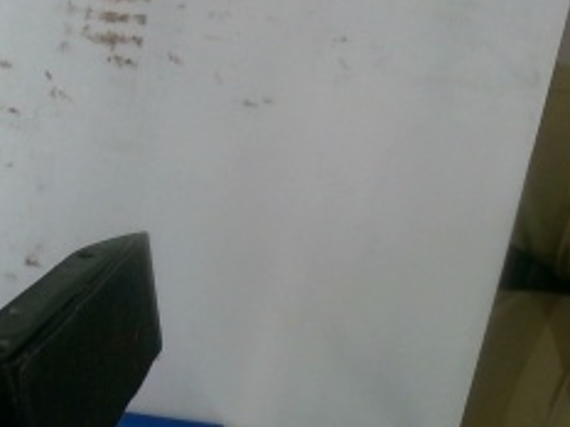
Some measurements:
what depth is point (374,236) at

Approx. 288 mm.

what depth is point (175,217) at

Approx. 286 mm.

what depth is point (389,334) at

Approx. 293 mm.

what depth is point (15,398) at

Approx. 62 mm.

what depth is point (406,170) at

Approx. 284 mm.

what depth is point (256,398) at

Approx. 295 mm.

